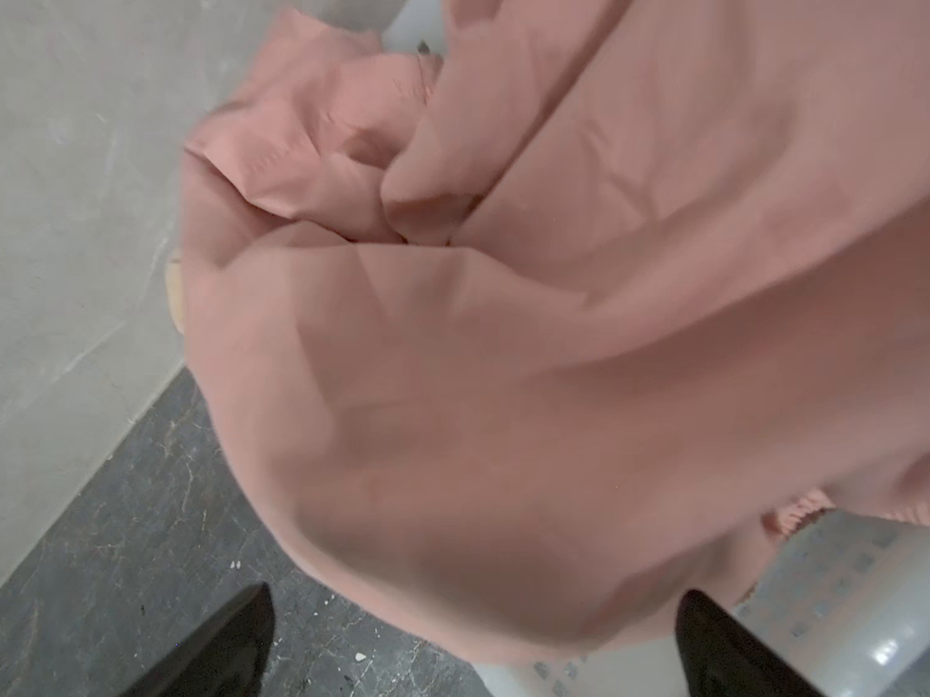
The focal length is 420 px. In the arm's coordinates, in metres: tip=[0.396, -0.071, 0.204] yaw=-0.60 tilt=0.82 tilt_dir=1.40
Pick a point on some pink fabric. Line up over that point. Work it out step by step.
Pink fabric: at (682, 183)
Where the gripper would land: (598, 527)
Offset right in the image: about 0.057 m
Offset up in the image: about 0.114 m
Image right, in the arm's axes = (cos(yaw), sin(yaw)) = (cos(-0.60), sin(-0.60)) = (0.825, -0.565)
Image up, in the arm's axes = (-sin(yaw), cos(yaw)) = (0.565, 0.825)
Move = offset right * image right + offset up * image up = 0.057 * (0.825, -0.565) + 0.114 * (0.565, 0.825) = (0.111, 0.062) m
Target = tip + move = (0.396, -0.071) + (0.111, 0.062) = (0.507, -0.009) m
Length of the move = sqrt(0.111^2 + 0.062^2) = 0.127 m
Lined up to begin with (within 0.02 m)? 0.127 >= 0.02, so no
